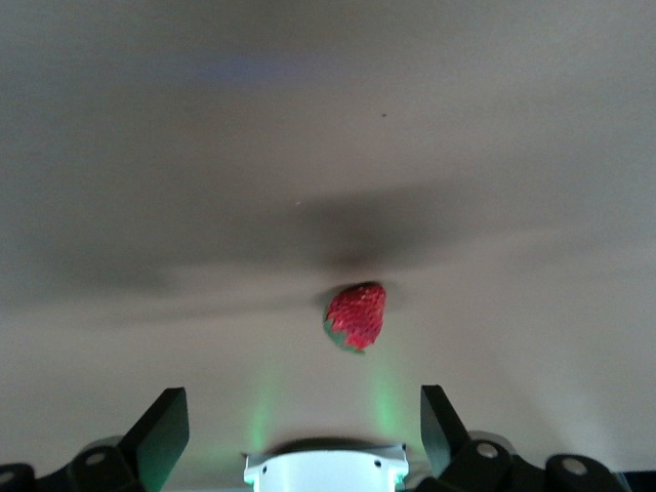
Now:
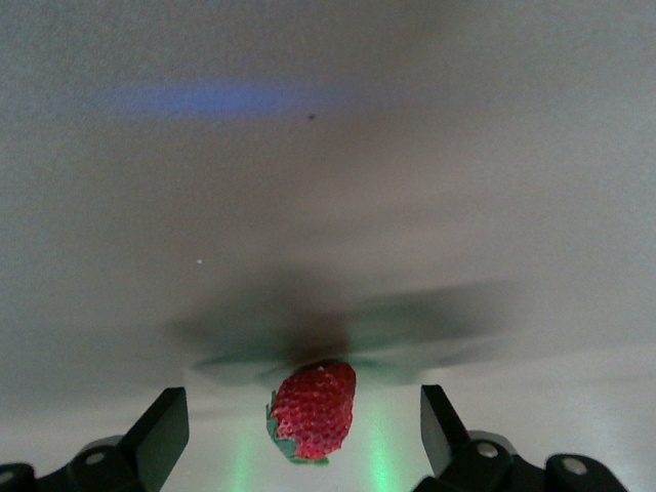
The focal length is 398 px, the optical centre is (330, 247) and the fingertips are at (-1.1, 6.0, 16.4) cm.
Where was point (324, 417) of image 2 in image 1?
[366, 317]
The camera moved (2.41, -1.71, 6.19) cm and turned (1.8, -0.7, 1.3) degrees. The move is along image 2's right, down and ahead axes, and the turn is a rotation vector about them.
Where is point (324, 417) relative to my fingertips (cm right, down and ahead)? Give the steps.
Match in image 1: (366, 317)
Lens distortion: small
Without the rotation = (366, 317) rotated by (-1.8, 0.7, -1.3) degrees = (373, 329)
Shift in y = 329 - 417 = -88 px
Pixels from centre = 329 - 247 = 82 px
Depth = (focal length * move down - pixels from centre * move ahead) / shift = (398 * (-1.71) - 82 * 6.19) / (-88) = (-680.58 - 507.58) / (-88) = -1188.16 / (-88) = 13.5 cm
Right of the camera = (x - centre x) * depth / focal length = (324 - 330) * 13.5 / 398 = -0.2 cm
Down from the camera = (y - centre y) * depth / focal length = (417 - 247) * 13.5 / 398 = 5.8 cm
From the fingertips = (right, down, depth) - fingertips = (-0.2, 5.8, 13.5) - (-1.1, 6.0, 16.4) = (0.9, -0.2, -2.9) cm
If I closed now, would that point be between the fingertips? maybe
